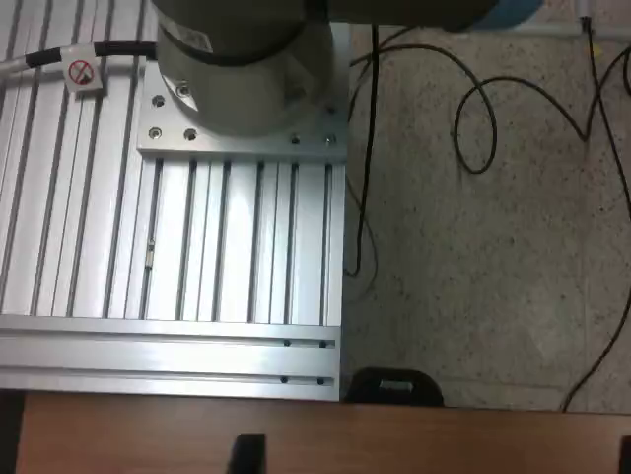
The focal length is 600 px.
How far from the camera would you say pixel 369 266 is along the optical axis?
1.30 m

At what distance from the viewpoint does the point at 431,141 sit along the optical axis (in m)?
1.37

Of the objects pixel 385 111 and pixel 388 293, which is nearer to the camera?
pixel 388 293

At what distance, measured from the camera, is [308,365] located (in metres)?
0.48

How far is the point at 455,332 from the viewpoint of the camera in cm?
126.1

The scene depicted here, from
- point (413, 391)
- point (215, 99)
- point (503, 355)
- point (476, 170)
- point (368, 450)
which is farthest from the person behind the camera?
point (476, 170)

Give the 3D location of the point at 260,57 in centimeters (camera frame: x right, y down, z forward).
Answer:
(-3.8, -12.9, 43.1)

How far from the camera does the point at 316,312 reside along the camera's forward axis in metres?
0.49

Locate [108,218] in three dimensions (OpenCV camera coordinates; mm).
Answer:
(-177, -17, 523)

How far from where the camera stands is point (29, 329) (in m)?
0.50

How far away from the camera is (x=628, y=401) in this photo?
1.22 m

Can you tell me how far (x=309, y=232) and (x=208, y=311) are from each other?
0.11 meters

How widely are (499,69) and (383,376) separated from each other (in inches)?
34.71

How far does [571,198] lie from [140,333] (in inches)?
43.57

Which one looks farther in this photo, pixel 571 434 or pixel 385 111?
pixel 385 111

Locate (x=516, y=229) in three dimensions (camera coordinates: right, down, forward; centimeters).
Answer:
(43.7, -2.0, 131.4)

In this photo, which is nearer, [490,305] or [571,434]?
[571,434]

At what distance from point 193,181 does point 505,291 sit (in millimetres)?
920

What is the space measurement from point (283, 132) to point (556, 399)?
0.97 metres

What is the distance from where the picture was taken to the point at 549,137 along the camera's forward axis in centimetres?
136.7

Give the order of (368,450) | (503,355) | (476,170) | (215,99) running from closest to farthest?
(215,99) → (368,450) → (503,355) → (476,170)

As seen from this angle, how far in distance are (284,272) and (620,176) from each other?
43.27 inches

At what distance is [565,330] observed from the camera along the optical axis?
1.26 m
